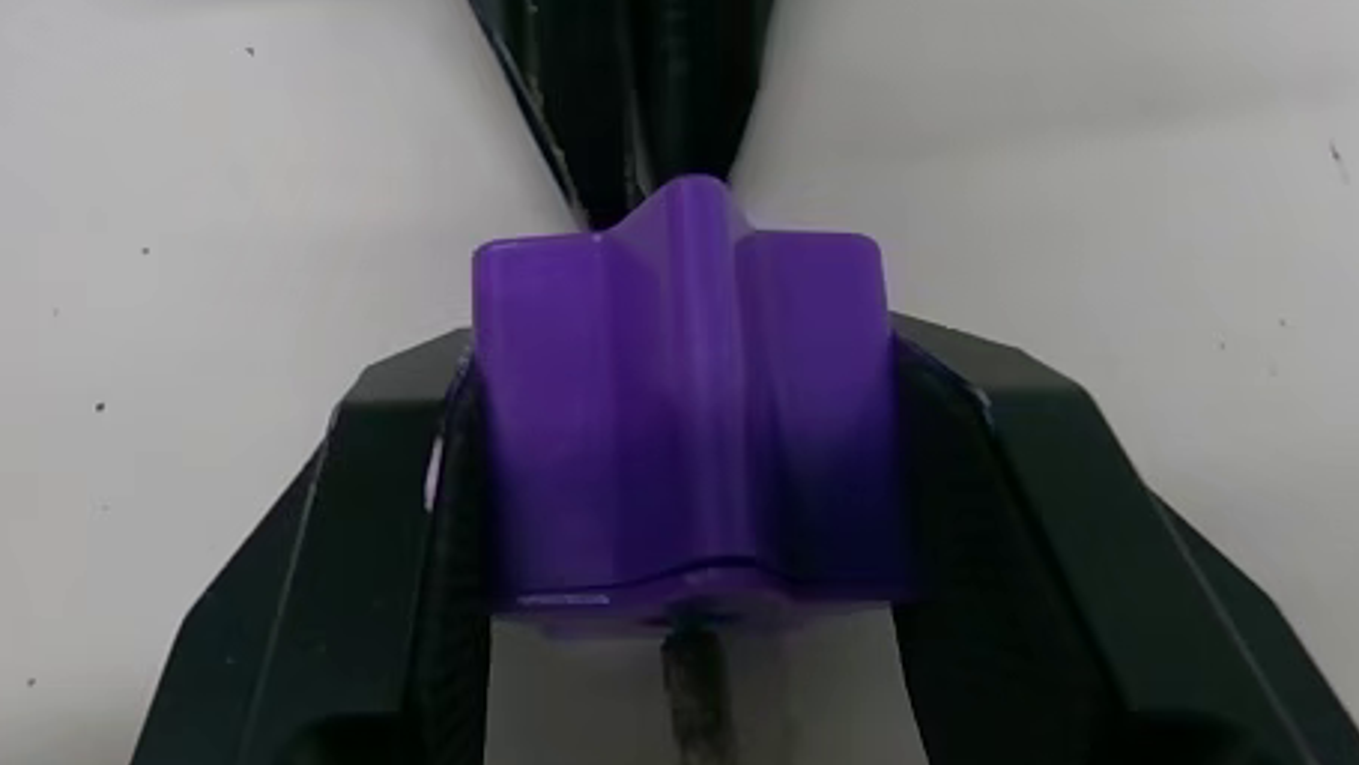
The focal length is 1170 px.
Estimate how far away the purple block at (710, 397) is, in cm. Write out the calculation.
True size ≈ 2.9 cm
Opposite edges: (486, 414), (891, 384)
Size in the image = √((891 - 486)² + (414 - 384)²) = 406 px
Depth = focal length · true size / size in the image = 1170 · 2.9 / 406 = 8.4 cm
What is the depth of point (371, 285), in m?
0.110
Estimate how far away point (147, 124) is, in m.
0.116
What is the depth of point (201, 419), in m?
0.105
